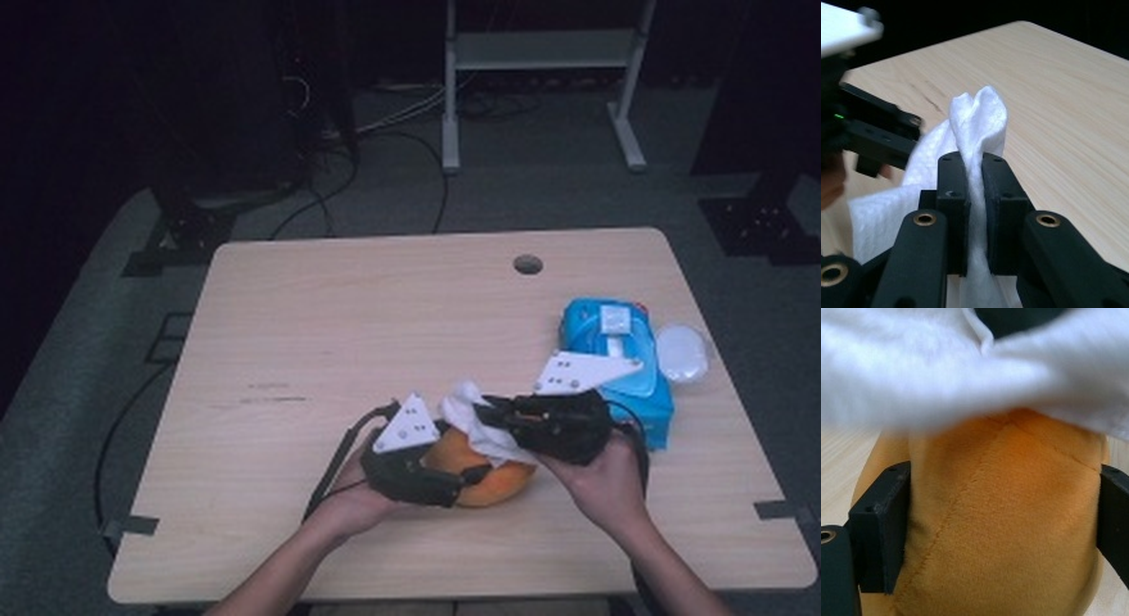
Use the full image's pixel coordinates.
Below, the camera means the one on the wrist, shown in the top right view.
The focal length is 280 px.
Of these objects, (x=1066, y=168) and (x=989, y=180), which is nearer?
(x=989, y=180)

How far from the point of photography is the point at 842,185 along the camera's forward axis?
184 millimetres

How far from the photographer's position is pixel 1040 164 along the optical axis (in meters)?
0.317

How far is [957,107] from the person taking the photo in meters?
0.139

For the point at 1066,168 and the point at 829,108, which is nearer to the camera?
the point at 829,108

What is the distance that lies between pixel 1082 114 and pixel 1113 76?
0.125 m

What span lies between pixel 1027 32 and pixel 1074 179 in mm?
398

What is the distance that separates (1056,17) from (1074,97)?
1.105 meters

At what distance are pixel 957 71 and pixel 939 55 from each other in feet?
0.229

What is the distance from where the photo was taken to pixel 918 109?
0.387 meters

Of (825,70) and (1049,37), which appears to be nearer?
(825,70)

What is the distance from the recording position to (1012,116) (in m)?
0.380

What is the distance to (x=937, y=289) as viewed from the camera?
0.154 ft

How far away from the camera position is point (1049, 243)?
0.061 m

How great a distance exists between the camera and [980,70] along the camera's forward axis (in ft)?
1.547

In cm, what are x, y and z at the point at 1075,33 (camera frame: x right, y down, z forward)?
(51.5, -62.2, 150.9)

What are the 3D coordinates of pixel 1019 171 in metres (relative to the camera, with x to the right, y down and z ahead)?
(0.047, 0.019, 0.309)

